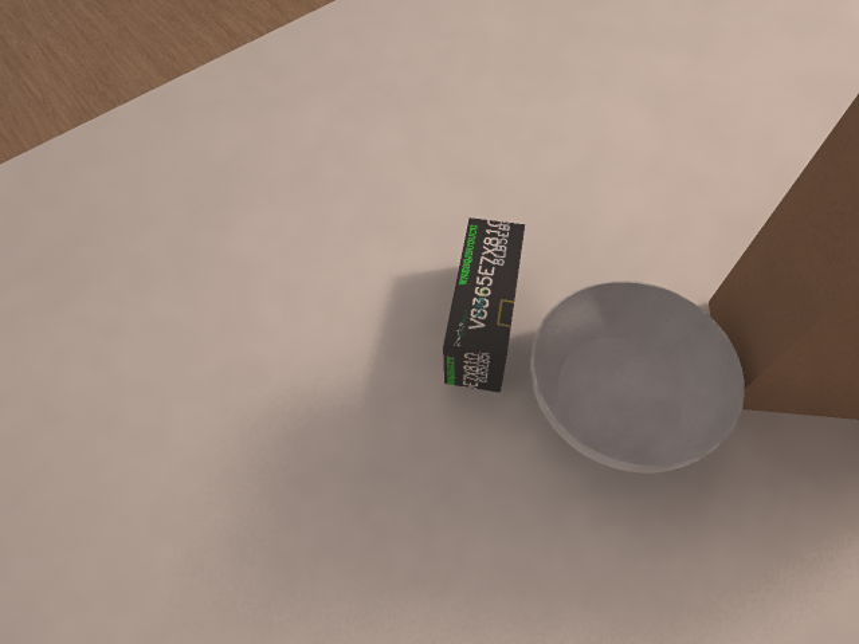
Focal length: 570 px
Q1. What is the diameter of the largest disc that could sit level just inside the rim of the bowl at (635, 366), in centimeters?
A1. 9.3

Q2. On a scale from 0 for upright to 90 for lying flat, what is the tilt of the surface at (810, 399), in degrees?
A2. 0

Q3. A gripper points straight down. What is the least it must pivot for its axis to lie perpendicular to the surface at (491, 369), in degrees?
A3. 90

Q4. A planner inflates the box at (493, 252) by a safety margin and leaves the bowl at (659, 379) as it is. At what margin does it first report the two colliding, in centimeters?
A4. 1.1

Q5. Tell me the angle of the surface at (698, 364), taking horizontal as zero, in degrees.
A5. 51

